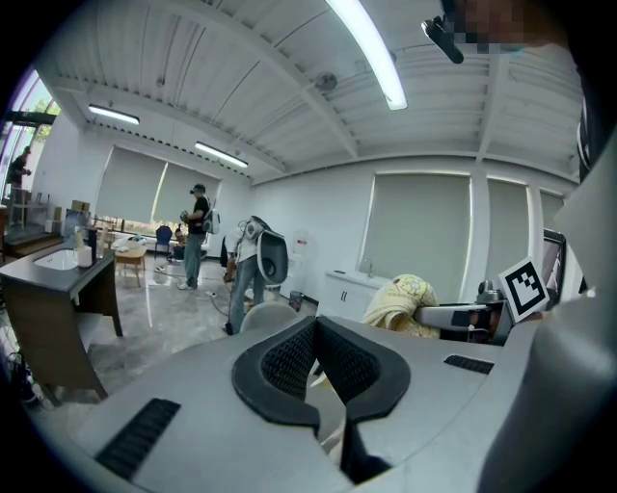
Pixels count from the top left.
Compared to the garment at column 401, row 301, how much farther from the lens is the spot at pixel column 203, row 138? Tell me briefly.
by 2.11 m
Tell me which of the spot at pixel column 348, row 163 and the spot at pixel column 419, row 142 is more distant from the lens. Answer in a sentence.
The spot at pixel column 348, row 163 is further away.
From the garment at column 401, row 301, how far is the spot at pixel column 348, row 163? Answer in a sentence.
They're about 2.96 m apart.
How far off is the spot at pixel column 202, row 159 from whoever took this picture? Answer in a sentence.
That's 3.18 m.
I need to know if the spot at pixel column 363, row 234 is closer than 4 m to the camera.
yep
Tell me the distance from the camera to the spot at pixel column 383, row 282. Answer in a sentence.
I'd say 1.70 m.
What's the camera depth reading for the spot at pixel column 207, row 138? Answer in a sentence.
It's roughly 2.29 m from the lens.
